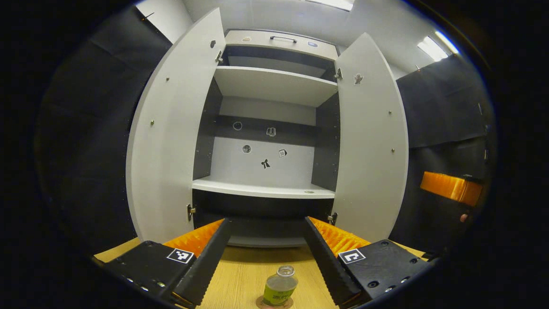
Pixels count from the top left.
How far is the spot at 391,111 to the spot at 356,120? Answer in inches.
Close to 6 in.

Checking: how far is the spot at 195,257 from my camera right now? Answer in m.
Looks like 0.07 m.

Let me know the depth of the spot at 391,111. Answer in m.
Approximately 0.25 m.

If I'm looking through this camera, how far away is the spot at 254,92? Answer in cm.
The depth is 62 cm.

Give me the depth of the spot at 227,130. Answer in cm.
Looks like 67 cm.

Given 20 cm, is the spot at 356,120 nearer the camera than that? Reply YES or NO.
NO

